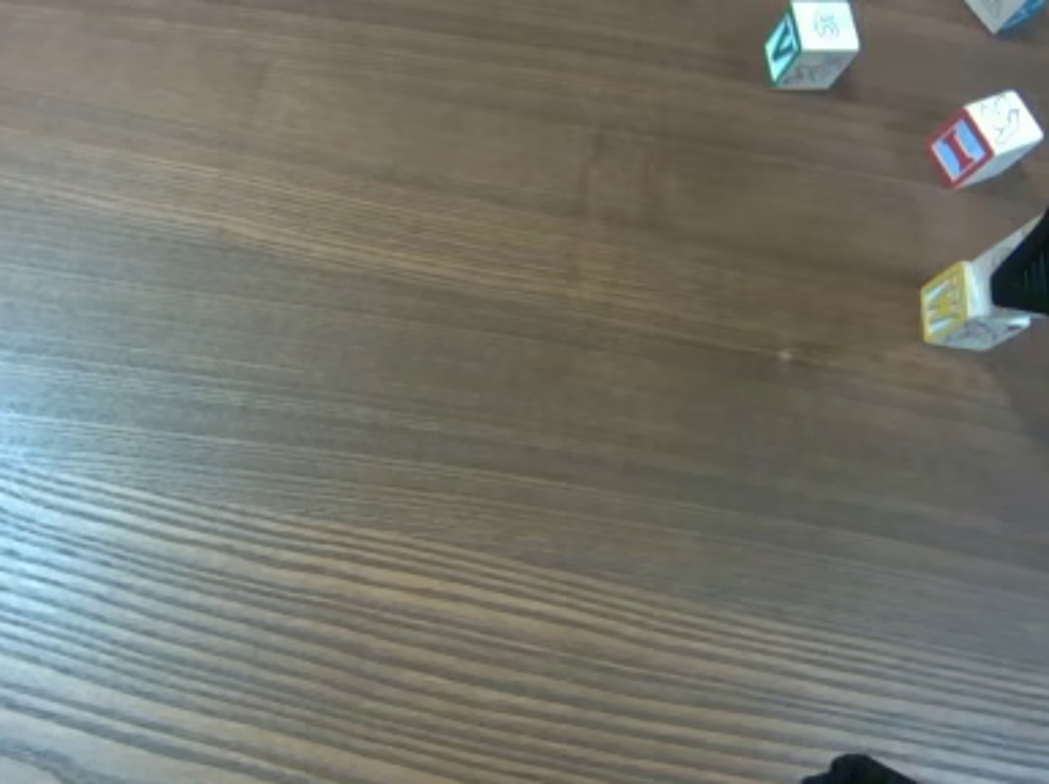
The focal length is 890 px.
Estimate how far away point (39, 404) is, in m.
0.377
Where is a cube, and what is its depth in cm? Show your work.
Pixel: (813, 42)
Edges: (766, 44), (856, 44)
Size in the image = 856 − 766 = 90 px
Actual size ≈ 4.2 cm
Depth = focal length × actual size / size in the image = 890 × 4.2 / 90 = 41.5 cm
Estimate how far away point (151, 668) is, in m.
0.353
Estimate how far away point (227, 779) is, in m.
0.344
